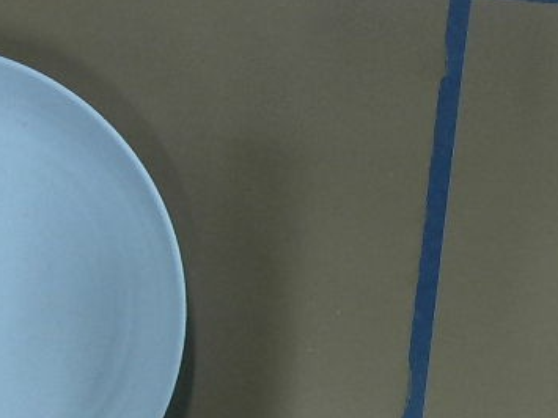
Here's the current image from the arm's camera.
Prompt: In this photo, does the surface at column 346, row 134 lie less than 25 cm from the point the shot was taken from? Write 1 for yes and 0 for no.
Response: 0

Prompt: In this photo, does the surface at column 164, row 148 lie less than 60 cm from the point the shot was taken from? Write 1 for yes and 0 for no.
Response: 1

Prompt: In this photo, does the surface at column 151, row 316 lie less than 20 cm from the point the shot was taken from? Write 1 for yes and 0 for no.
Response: 0

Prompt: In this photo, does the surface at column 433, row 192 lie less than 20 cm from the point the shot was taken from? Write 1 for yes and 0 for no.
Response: 0

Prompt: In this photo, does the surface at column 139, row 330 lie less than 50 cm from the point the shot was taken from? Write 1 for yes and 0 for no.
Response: 1

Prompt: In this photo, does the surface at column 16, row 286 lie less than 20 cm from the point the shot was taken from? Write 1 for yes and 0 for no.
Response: 0

